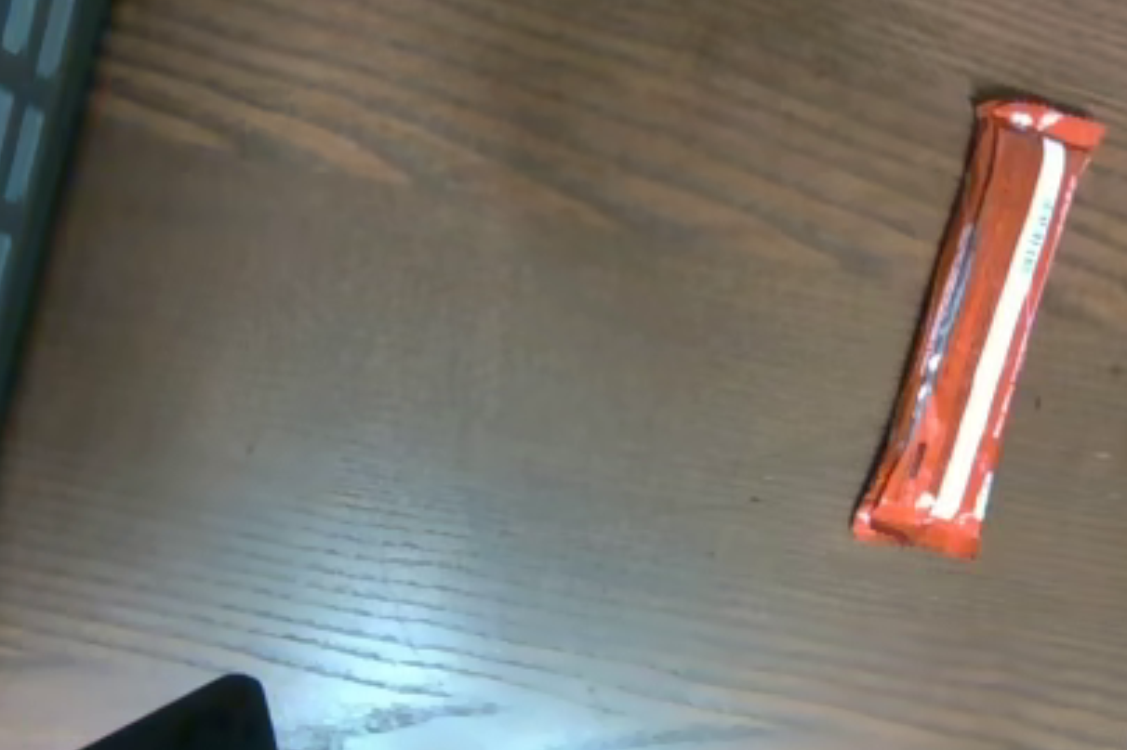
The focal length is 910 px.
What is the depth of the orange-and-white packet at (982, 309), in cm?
35.4
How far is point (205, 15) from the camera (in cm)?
30.4
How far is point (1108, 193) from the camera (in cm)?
37.6
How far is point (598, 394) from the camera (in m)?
0.338
